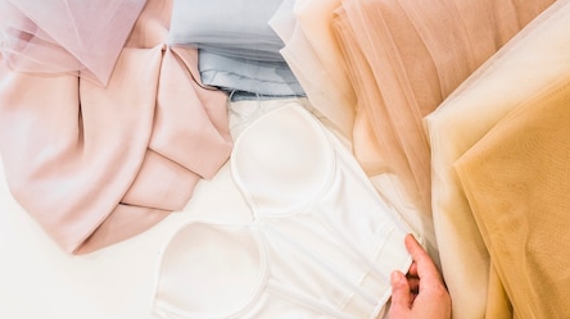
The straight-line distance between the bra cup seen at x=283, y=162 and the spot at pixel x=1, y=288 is 39.4 cm.
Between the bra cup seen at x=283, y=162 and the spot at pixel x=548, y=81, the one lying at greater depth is the bra cup seen at x=283, y=162.
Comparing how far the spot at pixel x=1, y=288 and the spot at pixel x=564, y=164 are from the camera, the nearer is the spot at pixel x=564, y=164.
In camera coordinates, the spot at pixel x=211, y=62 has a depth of 87.6 cm.
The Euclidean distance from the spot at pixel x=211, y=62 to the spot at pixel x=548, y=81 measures 41.0 cm.
